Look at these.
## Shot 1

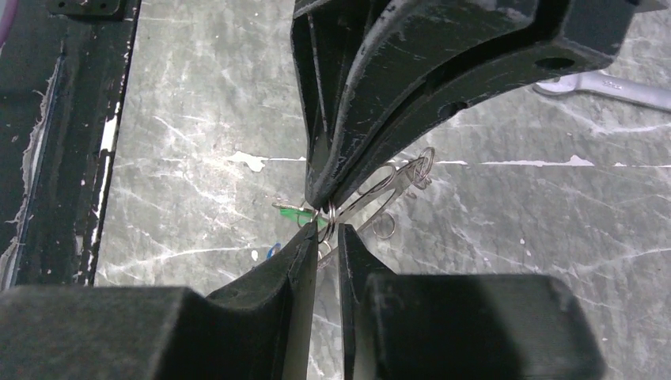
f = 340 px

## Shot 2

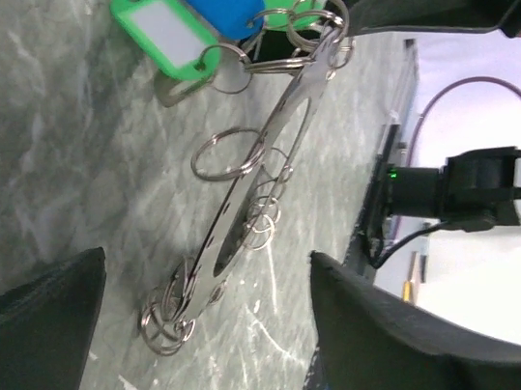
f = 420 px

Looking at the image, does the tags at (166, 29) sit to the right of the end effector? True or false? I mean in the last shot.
False.
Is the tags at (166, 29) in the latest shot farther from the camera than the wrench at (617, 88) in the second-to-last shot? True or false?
False.
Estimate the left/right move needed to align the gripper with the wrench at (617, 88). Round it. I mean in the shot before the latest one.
26 centimetres to the right.
